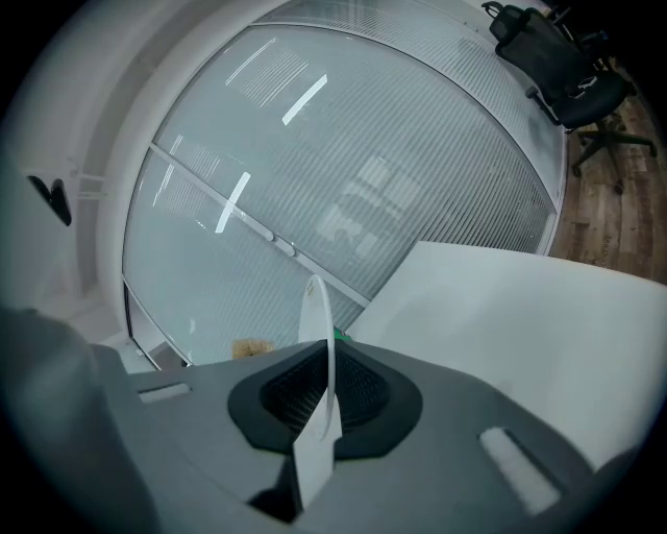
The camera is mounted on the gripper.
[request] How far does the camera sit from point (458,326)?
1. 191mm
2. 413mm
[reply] 1. 191mm
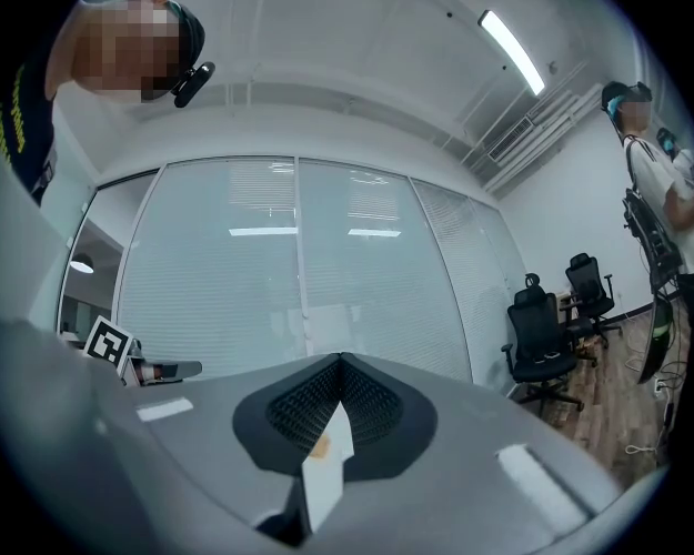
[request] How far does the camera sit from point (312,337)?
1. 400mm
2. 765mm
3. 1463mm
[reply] 2. 765mm
